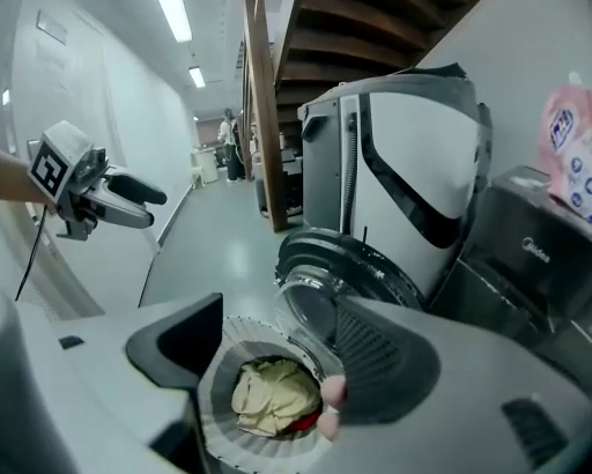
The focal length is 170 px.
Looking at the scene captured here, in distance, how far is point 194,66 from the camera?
1838 mm

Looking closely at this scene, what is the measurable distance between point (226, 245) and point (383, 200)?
1.454 m

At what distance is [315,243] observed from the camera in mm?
381

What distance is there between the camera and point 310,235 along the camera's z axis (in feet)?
1.312

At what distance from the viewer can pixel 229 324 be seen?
527 millimetres

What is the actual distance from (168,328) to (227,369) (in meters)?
0.706

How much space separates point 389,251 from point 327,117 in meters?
0.504

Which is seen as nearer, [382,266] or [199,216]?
[382,266]

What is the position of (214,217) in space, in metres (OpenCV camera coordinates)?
(-1.055, -0.231, 2.104)

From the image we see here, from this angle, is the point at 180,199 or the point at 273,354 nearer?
the point at 273,354

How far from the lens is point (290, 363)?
2.208ft

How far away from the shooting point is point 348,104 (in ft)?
1.456

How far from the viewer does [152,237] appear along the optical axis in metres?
1.402

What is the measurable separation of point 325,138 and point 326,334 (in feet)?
2.033

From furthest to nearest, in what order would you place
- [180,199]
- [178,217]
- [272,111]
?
1. [180,199]
2. [178,217]
3. [272,111]

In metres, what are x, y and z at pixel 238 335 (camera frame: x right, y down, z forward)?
(-0.192, 0.352, 0.562)

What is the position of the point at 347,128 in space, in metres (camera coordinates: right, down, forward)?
(0.173, -0.340, 0.488)

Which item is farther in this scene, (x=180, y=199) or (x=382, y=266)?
(x=180, y=199)

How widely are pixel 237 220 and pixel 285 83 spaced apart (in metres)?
1.532

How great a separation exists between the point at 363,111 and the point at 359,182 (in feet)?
0.717

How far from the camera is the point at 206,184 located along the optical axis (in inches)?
140.59

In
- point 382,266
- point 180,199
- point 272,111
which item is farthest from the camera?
point 180,199

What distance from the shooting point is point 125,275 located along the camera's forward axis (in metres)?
0.922
